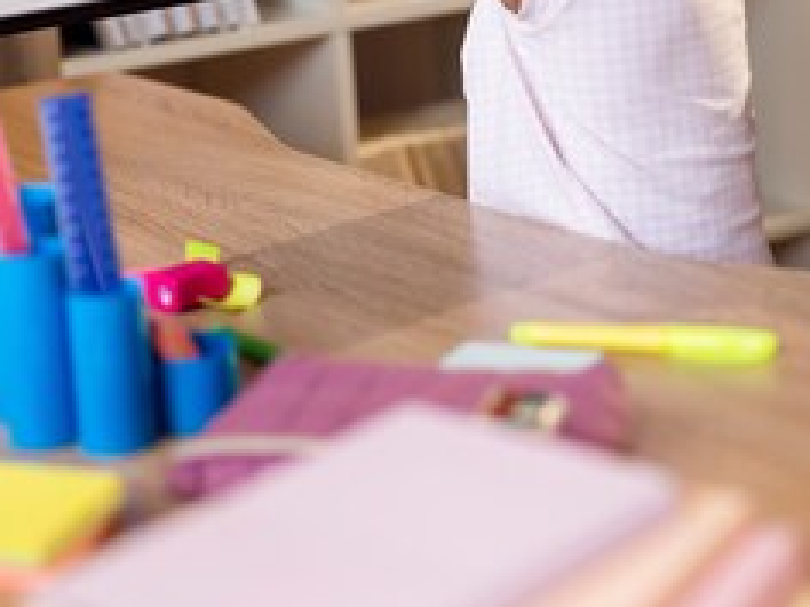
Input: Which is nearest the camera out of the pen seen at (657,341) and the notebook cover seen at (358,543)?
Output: The notebook cover.
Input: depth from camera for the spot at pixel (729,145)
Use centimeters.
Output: 205.0 centimeters.
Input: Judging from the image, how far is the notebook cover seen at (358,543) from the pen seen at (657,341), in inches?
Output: 15.6 inches.
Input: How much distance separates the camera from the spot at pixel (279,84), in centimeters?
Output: 344.5 centimeters.
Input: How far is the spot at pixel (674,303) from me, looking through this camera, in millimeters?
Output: 1676 millimeters.
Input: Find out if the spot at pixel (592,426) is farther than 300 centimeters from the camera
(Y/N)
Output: N.
